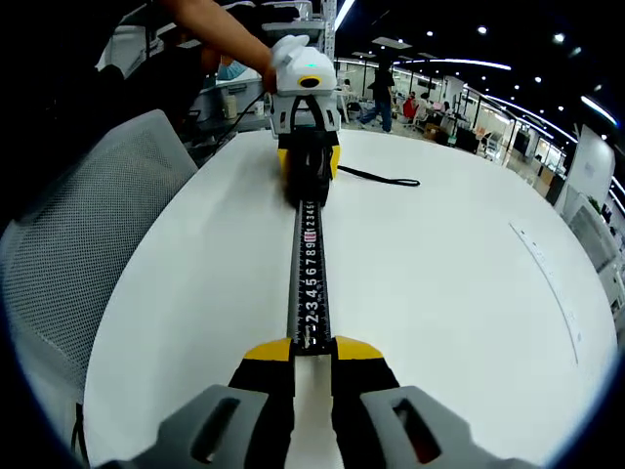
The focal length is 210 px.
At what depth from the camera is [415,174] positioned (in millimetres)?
342

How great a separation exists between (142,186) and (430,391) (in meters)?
0.416

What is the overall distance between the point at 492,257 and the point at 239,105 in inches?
56.35

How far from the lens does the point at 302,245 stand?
0.587 ft

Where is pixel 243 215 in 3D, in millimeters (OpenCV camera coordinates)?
(-85, -31, 234)

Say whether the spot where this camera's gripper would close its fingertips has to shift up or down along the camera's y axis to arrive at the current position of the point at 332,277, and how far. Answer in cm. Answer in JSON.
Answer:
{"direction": "up", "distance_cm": 3.2}

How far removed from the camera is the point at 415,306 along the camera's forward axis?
0.152 meters

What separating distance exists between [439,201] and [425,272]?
0.160m

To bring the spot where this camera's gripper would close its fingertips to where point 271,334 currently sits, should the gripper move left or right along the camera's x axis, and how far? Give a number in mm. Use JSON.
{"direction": "left", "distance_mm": 35}

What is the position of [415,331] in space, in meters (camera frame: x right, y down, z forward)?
(0.078, 0.070, 0.136)

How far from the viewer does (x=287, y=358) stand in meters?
0.082

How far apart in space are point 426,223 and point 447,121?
16.383 ft

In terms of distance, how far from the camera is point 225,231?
0.697 feet

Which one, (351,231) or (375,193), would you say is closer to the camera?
(351,231)

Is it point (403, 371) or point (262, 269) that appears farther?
point (262, 269)

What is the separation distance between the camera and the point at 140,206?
0.222 metres

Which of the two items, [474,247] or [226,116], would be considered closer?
[474,247]

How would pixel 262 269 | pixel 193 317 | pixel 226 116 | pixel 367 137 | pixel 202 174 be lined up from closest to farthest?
1. pixel 193 317
2. pixel 262 269
3. pixel 202 174
4. pixel 367 137
5. pixel 226 116

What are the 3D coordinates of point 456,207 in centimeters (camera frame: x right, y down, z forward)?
(22.3, -5.4, 26.8)

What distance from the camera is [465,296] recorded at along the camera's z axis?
0.512 feet

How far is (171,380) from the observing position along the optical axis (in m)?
0.096

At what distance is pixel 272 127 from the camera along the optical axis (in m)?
0.255

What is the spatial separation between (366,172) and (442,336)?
10.93 inches

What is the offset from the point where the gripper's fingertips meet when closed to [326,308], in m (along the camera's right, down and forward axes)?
(0.004, -0.016, 0.011)

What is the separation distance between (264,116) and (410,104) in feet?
15.553

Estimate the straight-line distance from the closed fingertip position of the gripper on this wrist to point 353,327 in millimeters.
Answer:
28

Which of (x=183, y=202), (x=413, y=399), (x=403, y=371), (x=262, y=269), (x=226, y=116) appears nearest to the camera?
(x=413, y=399)
